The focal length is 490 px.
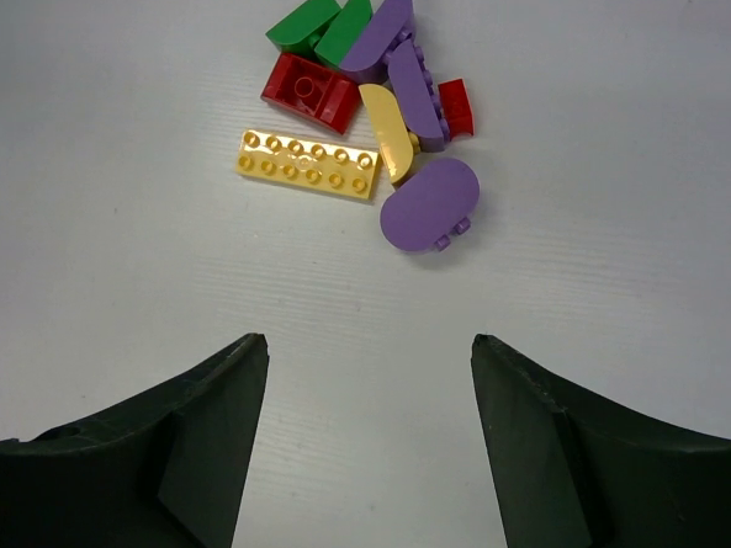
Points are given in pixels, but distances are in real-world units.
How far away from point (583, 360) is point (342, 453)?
0.539 feet

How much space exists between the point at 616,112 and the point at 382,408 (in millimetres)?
234

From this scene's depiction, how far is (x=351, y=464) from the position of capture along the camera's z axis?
318 mm

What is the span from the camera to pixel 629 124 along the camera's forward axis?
291 mm

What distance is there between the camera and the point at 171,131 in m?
0.348

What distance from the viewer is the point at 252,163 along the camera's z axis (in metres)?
0.327

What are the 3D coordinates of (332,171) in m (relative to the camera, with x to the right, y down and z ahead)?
(-0.022, -0.067, 0.317)

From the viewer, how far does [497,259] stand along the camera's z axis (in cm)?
30.4

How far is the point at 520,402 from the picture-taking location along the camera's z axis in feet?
0.323

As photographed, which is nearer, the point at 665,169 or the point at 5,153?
the point at 665,169

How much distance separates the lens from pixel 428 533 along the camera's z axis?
308mm

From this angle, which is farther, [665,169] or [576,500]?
[665,169]

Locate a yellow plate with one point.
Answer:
(310, 164)

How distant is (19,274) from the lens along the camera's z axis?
1.210ft

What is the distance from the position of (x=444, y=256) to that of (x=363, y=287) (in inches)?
2.22

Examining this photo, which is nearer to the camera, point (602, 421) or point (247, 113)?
point (602, 421)

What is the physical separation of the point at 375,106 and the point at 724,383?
10.28 inches

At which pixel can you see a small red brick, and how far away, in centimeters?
[456,107], 29.7 centimeters

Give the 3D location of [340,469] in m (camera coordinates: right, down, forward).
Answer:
(-0.016, 0.130, 0.319)
